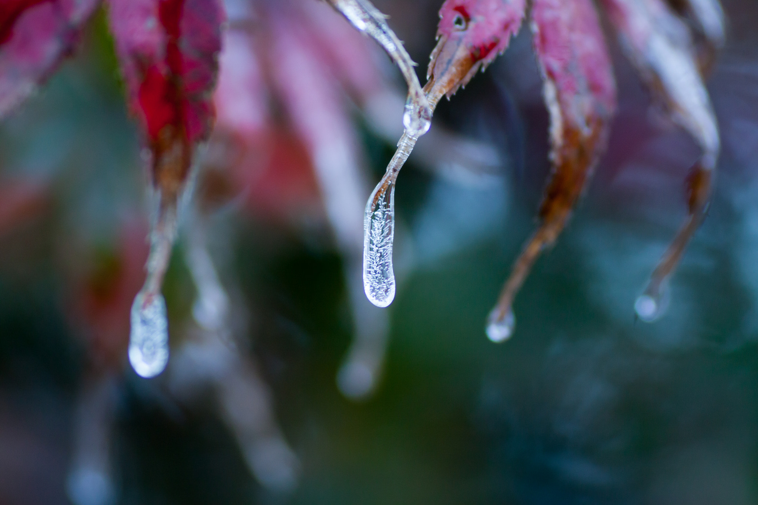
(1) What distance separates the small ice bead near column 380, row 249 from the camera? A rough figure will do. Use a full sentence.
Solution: The estimated depth of the small ice bead near column 380, row 249 from the camera is 7cm.
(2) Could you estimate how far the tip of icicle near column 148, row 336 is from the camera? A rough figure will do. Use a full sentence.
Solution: Along the camera's viewing axis, the tip of icicle near column 148, row 336 is 8cm out.
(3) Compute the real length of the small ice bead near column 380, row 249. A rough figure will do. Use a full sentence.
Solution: Lengthwise, the small ice bead near column 380, row 249 comes in at around 1cm.
